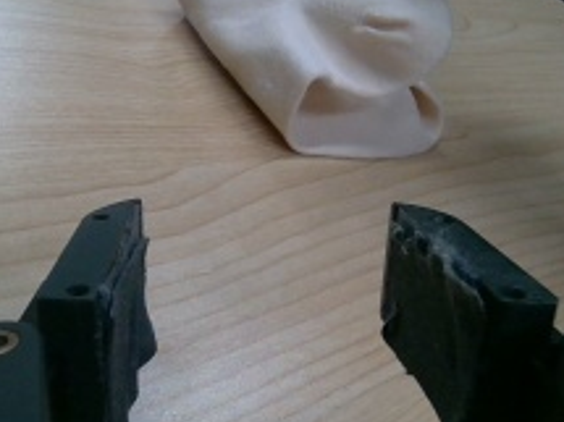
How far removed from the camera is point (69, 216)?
13.5cm

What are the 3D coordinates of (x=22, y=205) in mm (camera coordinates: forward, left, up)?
(131, 63, 1)

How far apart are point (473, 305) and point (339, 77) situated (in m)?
0.14

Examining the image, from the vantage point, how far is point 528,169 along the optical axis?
274 mm

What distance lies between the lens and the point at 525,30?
1.423ft

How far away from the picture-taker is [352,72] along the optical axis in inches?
8.08

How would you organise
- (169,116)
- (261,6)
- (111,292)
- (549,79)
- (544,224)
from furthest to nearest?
(549,79) → (544,224) → (261,6) → (169,116) → (111,292)

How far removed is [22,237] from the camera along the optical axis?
4.92 inches

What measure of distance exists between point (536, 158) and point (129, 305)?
0.816 feet

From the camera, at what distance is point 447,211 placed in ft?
0.71

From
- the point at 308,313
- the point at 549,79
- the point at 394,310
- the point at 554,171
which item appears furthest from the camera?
the point at 549,79

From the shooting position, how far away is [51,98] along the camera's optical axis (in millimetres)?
161

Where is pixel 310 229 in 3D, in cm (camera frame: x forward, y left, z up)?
(17.4, -0.8, -0.6)

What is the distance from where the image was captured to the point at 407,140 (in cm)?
23.5

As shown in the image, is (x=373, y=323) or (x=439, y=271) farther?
(x=373, y=323)

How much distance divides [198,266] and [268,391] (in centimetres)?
3.6

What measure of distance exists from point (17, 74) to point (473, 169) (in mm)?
181

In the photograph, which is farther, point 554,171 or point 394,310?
point 554,171

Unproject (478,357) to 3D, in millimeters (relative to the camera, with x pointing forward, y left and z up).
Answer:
(78, -26, -19)

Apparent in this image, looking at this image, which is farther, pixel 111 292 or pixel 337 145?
pixel 337 145

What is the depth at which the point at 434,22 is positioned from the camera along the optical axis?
0.674 feet

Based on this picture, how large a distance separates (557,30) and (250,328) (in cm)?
43.2

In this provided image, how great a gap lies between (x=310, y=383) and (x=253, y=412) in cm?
1.9
